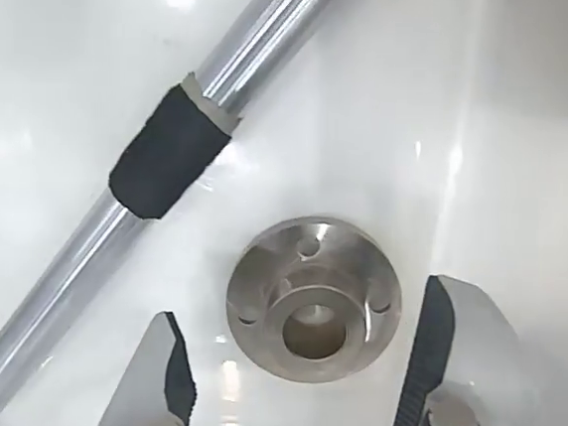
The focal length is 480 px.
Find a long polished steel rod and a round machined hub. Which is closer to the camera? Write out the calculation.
Long polished steel rod: at (193, 123), depth ≈ 12.8 cm
Round machined hub: at (312, 294), depth ≈ 15.8 cm
Depths: 12.8 < 15.8
Closer: long polished steel rod
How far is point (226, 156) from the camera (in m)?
0.159
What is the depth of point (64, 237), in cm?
16.6
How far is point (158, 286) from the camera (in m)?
0.174
